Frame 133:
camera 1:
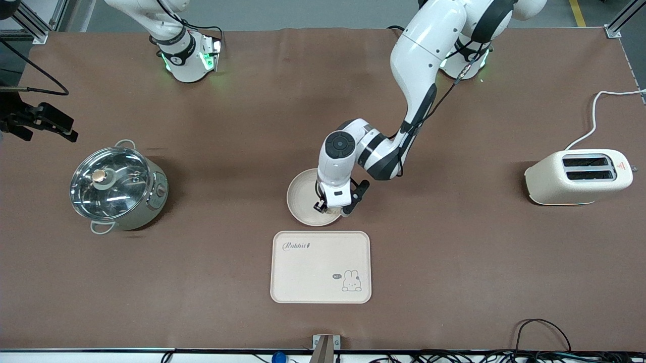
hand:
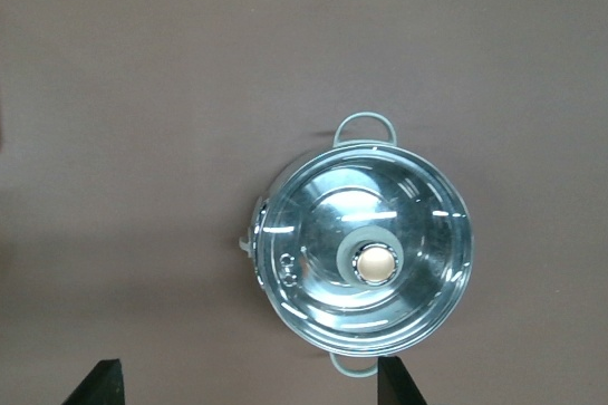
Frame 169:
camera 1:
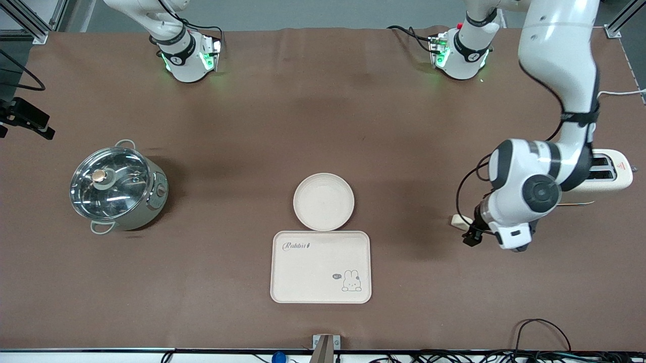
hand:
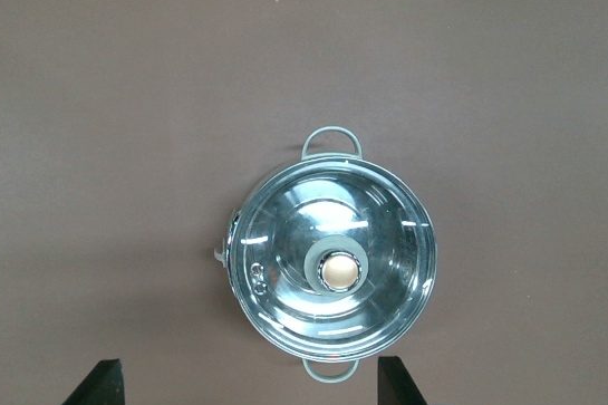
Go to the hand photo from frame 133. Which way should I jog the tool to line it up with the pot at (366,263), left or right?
Right
